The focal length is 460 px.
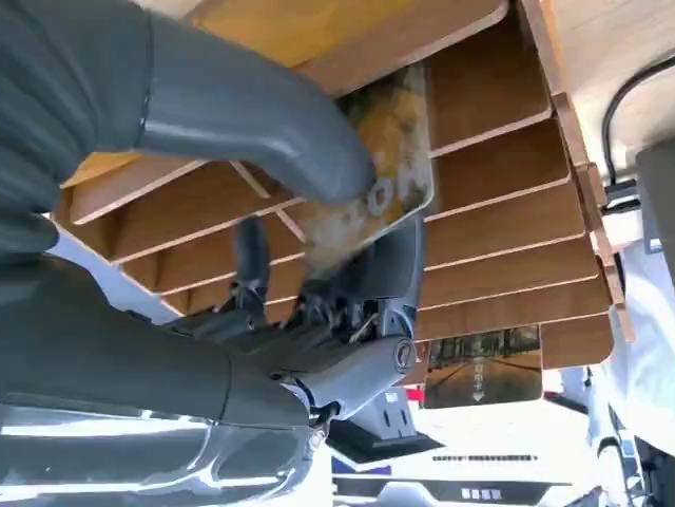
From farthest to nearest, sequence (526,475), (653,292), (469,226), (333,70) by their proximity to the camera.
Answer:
(526,475)
(653,292)
(469,226)
(333,70)

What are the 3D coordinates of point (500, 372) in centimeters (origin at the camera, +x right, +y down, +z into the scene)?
(6.9, 5.0, 18.8)

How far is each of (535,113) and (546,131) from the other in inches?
1.01

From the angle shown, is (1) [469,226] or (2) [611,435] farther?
(2) [611,435]

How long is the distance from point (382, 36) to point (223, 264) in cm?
13.0

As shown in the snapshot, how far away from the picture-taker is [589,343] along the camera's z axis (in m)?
0.198

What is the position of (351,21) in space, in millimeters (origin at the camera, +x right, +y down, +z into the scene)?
(4, -66, 129)

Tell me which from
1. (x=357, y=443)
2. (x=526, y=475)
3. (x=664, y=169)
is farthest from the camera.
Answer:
(x=526, y=475)

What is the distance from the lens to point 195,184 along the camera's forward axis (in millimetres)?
203

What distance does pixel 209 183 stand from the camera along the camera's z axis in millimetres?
198

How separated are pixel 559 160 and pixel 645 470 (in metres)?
2.060

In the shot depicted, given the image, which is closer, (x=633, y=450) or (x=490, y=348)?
(x=490, y=348)

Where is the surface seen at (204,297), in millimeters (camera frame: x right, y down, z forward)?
(-70, 23, 249)

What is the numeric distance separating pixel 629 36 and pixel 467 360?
16.9 cm

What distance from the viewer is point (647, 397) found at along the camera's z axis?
741 millimetres

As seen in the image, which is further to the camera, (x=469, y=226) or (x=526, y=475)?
(x=526, y=475)

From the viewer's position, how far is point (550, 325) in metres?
0.210

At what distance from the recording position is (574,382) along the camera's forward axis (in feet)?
10.090

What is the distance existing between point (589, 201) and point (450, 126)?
0.189 ft

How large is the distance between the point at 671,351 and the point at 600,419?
1.157 m

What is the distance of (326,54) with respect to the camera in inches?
5.19

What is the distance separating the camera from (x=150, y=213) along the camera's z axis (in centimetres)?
21.7

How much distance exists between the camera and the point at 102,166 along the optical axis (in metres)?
0.193
